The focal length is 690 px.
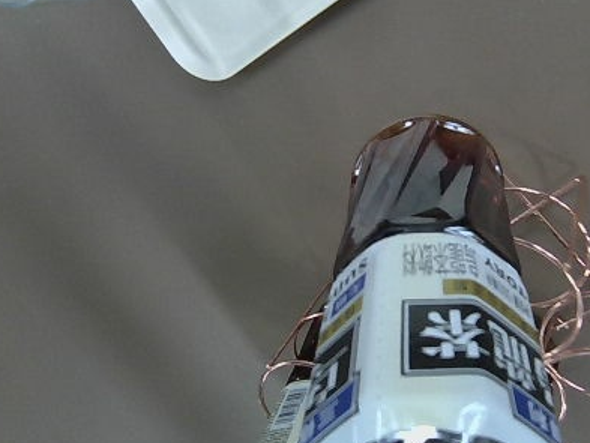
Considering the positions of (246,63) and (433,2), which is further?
(246,63)

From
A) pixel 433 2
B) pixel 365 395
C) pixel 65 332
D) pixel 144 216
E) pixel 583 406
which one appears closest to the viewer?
pixel 365 395

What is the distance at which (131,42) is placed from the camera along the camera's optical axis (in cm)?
52.9

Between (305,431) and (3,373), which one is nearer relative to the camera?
(305,431)

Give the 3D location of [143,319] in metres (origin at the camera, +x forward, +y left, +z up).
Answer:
(0.681, 0.144, -0.094)

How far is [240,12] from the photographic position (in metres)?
0.479

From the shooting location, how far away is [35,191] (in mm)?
652

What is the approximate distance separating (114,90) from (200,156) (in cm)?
8.2

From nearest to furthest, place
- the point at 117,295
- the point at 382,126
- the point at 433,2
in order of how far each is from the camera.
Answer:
the point at 433,2 → the point at 382,126 → the point at 117,295

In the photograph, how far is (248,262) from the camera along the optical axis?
0.590 metres

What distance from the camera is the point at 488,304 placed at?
0.173 meters

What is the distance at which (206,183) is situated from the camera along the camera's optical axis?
567mm

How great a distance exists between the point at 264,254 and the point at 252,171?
76mm

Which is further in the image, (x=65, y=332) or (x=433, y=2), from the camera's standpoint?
(x=65, y=332)

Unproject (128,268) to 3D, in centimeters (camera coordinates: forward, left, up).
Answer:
(65.4, 15.2, -4.3)

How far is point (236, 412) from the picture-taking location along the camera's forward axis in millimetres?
696

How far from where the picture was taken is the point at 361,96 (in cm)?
47.3

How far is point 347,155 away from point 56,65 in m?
0.245

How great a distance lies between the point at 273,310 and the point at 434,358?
0.457 metres

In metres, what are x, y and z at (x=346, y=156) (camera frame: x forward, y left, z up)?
(0.501, -0.037, 0.047)

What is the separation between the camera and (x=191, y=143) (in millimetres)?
552

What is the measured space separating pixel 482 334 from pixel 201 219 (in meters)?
0.444

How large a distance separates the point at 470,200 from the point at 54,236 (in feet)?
1.714
